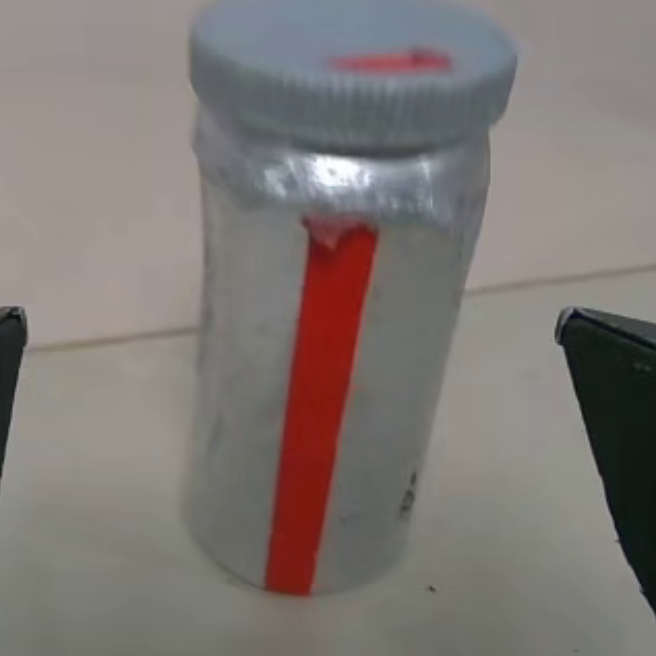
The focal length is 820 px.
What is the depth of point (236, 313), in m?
0.133
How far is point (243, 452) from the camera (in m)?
0.148
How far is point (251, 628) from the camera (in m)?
0.153
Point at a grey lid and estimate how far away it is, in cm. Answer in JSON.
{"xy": [338, 67], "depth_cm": 11.2}
